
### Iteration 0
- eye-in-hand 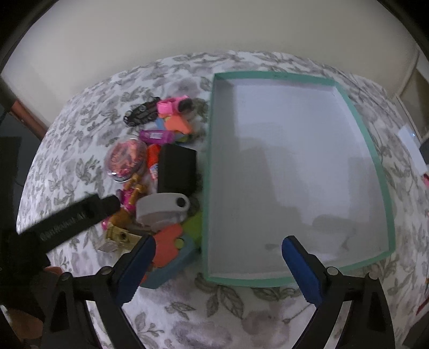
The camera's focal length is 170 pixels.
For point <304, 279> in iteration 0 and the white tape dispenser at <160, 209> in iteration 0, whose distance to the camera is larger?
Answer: The white tape dispenser at <160, 209> in iteration 0

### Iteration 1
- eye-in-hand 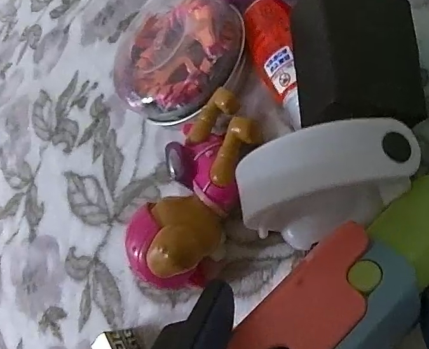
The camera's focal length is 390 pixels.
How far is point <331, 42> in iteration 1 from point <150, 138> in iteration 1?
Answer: 11.8 centimeters
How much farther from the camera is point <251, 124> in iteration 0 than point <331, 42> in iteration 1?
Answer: 9.7 centimeters

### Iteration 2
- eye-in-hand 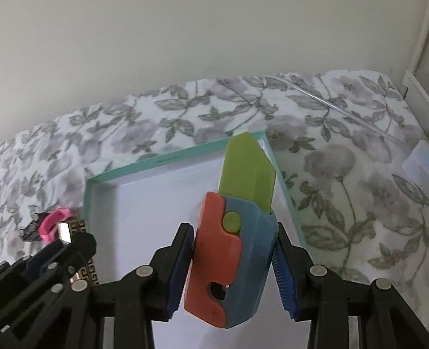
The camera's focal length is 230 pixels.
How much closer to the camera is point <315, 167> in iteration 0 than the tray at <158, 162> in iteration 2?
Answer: 8.2 centimeters
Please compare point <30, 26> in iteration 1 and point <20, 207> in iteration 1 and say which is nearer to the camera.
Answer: Point <20, 207> in iteration 1
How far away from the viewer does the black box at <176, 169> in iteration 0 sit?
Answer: 16.8 centimeters
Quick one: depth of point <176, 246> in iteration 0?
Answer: 14.5 centimeters
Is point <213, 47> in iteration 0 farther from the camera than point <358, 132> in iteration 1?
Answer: Yes
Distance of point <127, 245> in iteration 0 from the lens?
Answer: 14.7 centimeters
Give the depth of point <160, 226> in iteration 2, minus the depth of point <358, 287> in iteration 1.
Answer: 13.9 centimeters
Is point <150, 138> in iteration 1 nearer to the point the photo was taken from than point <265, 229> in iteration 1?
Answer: No
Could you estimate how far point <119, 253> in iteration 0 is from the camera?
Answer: 17.7 centimeters
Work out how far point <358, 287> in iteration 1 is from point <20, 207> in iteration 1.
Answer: 25.9 centimeters
